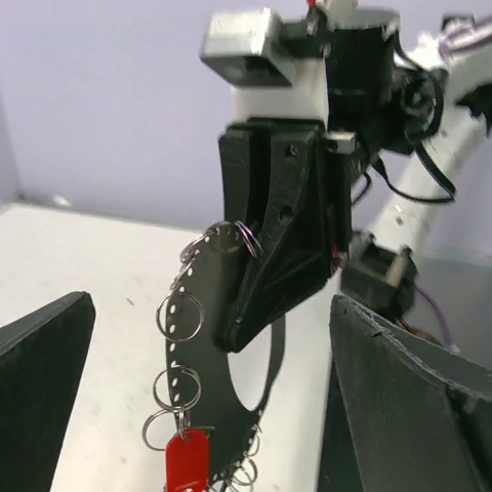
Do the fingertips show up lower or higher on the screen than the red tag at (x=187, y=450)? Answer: Higher.
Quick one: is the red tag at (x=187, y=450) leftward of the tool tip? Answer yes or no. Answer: Yes.
